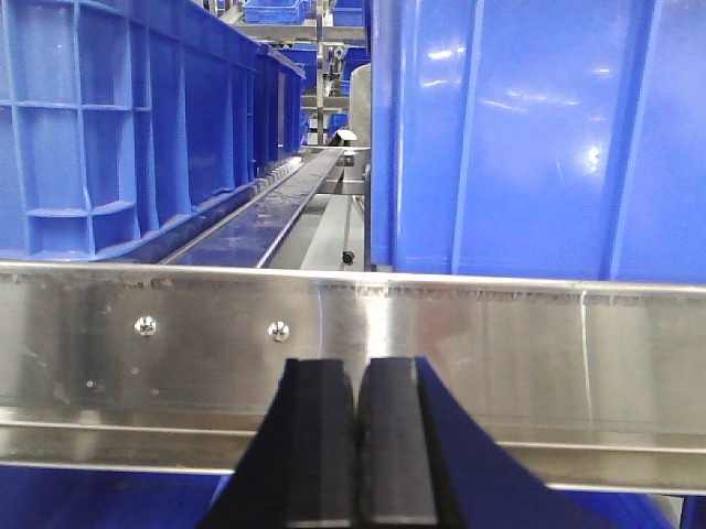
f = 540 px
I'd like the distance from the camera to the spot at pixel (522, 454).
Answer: 26.2 cm
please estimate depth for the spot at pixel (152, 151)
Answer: 33.7 cm
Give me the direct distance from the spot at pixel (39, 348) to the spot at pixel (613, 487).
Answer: 27.4 cm
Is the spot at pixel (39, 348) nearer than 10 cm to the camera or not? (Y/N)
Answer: N
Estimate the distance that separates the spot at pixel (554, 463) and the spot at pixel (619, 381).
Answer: 5.6 cm
